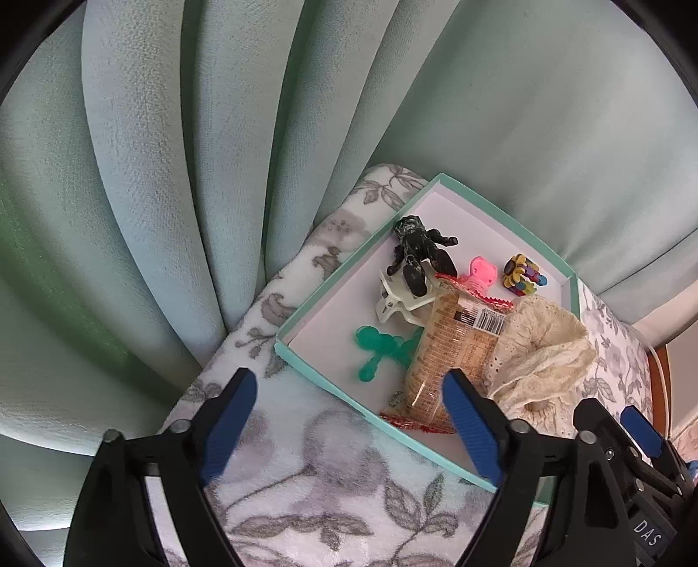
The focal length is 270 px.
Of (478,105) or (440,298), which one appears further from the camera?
(478,105)

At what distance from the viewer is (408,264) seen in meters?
0.173

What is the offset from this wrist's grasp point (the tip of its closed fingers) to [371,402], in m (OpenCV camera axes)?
(0.015, 0.032, 0.033)

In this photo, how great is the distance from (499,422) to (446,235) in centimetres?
23.8

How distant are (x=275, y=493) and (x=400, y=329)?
0.464 ft

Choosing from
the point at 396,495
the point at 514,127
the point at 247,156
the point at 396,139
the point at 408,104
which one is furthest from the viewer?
the point at 396,139

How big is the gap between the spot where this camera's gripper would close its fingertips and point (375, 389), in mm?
49

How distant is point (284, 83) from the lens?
0.110 metres

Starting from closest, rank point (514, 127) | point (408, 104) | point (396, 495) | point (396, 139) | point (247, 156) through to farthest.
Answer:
point (247, 156) < point (396, 495) < point (514, 127) < point (408, 104) < point (396, 139)

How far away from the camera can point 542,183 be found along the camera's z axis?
0.240m

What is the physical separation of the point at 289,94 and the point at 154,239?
108 mm

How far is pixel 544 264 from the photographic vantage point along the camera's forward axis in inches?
11.19

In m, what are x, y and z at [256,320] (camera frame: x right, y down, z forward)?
(-0.064, 0.015, 0.180)

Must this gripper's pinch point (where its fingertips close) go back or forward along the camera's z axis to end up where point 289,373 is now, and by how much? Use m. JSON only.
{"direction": "forward", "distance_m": 0.035}

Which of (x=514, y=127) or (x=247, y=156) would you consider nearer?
(x=247, y=156)

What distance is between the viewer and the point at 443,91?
0.714 ft

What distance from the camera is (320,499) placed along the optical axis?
0.407 ft

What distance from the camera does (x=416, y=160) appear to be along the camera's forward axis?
12.20 inches

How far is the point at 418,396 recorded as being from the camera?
14.6cm

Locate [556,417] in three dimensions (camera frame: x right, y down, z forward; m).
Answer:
(0.134, 0.076, 0.120)

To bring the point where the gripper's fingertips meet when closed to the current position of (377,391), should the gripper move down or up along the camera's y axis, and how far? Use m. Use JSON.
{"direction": "down", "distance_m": 0.026}

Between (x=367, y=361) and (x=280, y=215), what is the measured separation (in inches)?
4.68

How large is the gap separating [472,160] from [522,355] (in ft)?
0.803

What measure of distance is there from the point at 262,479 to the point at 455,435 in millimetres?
129

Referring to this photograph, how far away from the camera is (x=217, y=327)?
17.0 cm

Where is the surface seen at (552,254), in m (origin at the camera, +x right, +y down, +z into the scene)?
(0.267, -0.058, 0.270)

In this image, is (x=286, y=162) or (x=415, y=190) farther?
(x=415, y=190)
